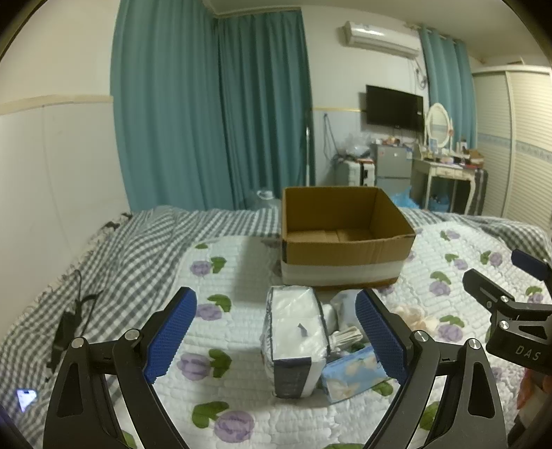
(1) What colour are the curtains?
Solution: Teal.
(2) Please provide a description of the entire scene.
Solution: The photo shows a bedroom in which several items, including an open cardboard box and some packages, rest on a bed with floral and checked bedding. Black gripper fingers are visible in the foreground. Behind the bed are long curtains, a dark wall-mounted screen, an air conditioner and a small table with a mirror.
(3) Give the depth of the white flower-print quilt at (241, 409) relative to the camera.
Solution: The estimated depth of the white flower-print quilt at (241, 409) from the camera is 6.9 inches.
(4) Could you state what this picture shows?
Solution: It shows a robotic or hand-held gripper positioned over a bed on which an open cardboard box and several packages are lying.
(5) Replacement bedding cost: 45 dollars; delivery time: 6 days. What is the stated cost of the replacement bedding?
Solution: The replacement bedding costs 45 dollars.
